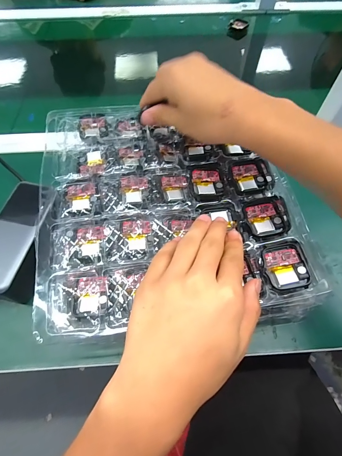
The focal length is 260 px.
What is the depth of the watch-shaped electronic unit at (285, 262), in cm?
24.6
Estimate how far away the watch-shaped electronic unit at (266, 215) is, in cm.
27.3
